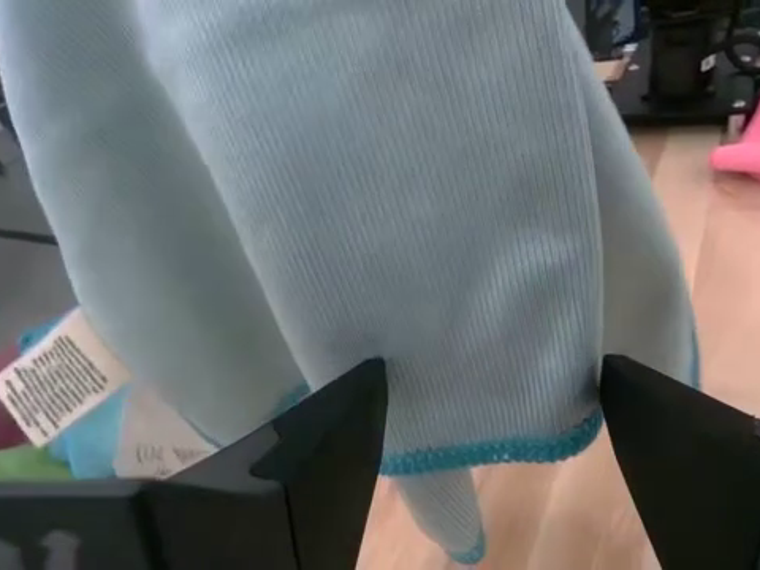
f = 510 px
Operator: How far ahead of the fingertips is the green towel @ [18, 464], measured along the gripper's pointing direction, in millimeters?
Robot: Roughly 143 millimeters ahead of the tips.
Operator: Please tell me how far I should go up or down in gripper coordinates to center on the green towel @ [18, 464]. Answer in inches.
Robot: It's 5 inches down in the gripper's frame.
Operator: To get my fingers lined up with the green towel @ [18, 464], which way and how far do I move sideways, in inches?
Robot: My estimate is 10 inches left.
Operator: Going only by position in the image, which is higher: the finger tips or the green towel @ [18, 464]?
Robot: In the image, the finger tips appear higher than the green towel @ [18, 464].
